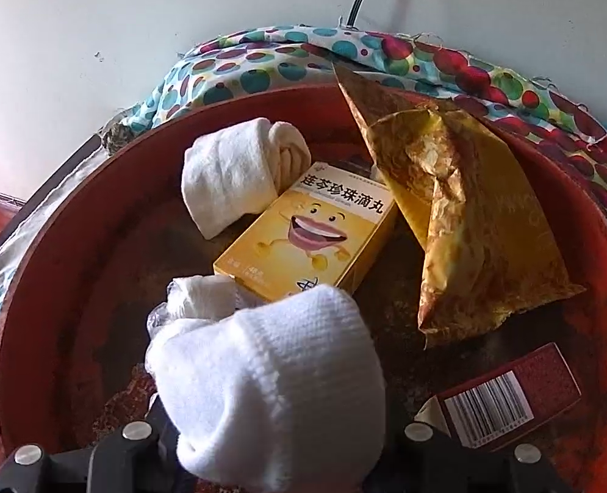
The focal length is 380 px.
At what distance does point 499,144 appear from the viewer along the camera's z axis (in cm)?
17.8

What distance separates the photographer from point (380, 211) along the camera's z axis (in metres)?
0.173

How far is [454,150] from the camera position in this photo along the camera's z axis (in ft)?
0.476

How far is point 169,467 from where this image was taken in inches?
2.71

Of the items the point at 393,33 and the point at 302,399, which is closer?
the point at 302,399

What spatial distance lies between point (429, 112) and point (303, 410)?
5.50 inches

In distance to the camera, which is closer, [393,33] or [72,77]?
[393,33]

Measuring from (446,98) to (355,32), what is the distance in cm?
11.0

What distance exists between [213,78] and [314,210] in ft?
0.607

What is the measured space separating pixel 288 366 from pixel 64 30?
2.268 feet

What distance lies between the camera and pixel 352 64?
1.085 feet

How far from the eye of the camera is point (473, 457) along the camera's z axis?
0.072 meters

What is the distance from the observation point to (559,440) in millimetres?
124

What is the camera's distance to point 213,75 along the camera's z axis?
291 mm

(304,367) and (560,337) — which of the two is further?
(560,337)

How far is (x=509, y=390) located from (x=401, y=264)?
9.0cm

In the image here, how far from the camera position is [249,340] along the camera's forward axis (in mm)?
68

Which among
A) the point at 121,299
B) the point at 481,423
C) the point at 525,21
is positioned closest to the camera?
the point at 481,423

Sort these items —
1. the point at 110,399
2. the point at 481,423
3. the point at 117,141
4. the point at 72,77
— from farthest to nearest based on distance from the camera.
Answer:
the point at 72,77 > the point at 117,141 > the point at 110,399 > the point at 481,423

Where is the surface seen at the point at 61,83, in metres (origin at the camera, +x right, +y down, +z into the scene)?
(-0.459, -0.322, 0.565)

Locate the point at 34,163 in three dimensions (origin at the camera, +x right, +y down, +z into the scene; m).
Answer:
(-0.733, -0.239, 0.820)

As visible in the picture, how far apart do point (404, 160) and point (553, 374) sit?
0.109 meters

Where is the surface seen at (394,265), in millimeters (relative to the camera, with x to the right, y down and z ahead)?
(47, 10, 191)
